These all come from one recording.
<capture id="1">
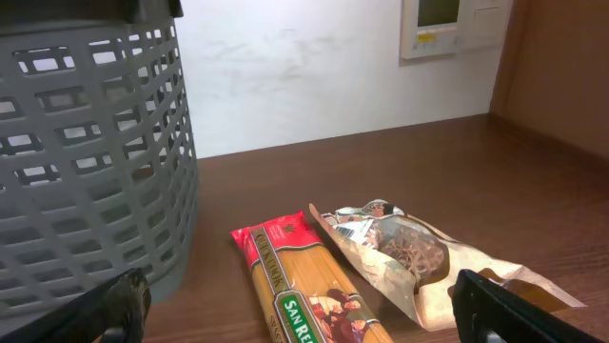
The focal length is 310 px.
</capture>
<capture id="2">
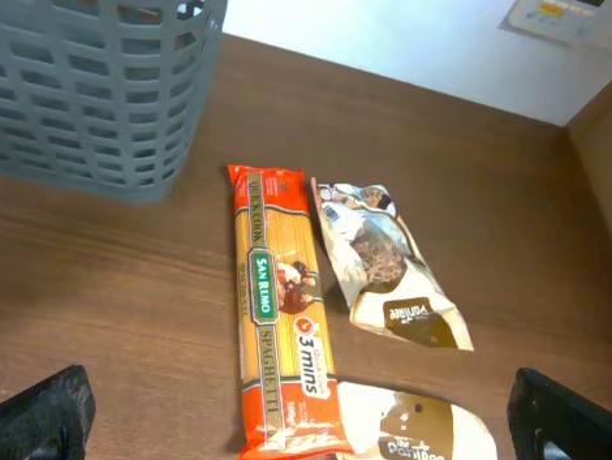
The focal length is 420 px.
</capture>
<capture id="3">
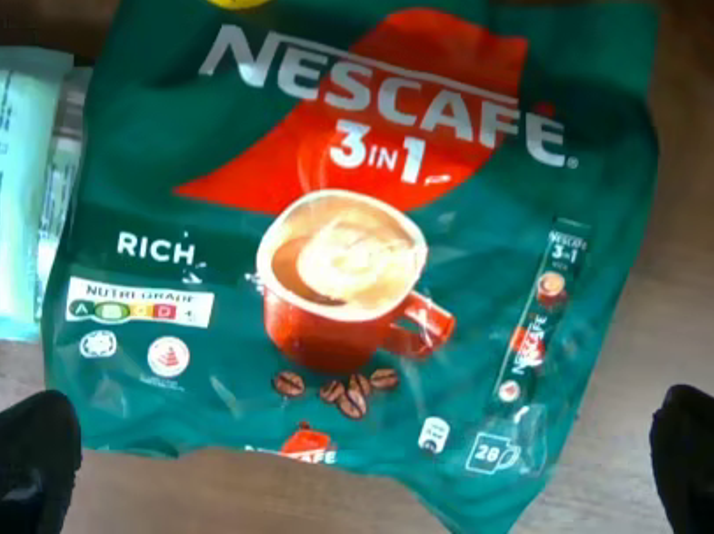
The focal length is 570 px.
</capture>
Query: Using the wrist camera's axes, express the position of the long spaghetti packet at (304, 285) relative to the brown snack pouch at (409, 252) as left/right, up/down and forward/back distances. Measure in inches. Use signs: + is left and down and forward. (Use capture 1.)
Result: +3.9, +1.0, -0.7
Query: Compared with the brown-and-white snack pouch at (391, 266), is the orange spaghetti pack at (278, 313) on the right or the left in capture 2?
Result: left
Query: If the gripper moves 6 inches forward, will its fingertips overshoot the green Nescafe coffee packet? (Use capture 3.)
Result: Yep.
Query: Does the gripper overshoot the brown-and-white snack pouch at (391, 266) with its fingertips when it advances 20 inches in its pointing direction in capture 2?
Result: Yep.
